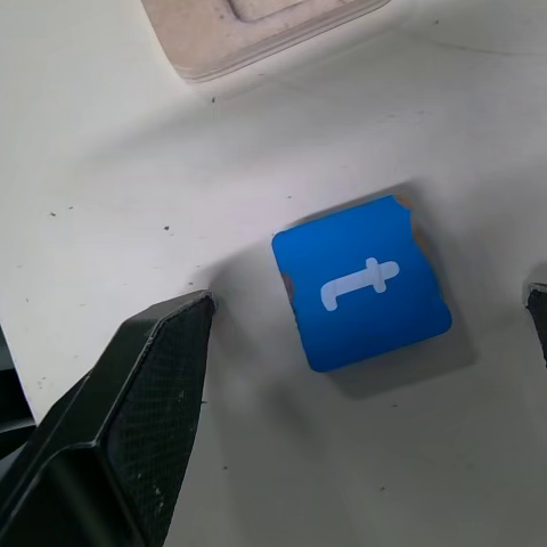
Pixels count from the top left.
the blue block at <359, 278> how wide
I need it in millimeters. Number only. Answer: 30
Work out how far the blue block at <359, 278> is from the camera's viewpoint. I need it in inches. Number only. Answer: 3.7
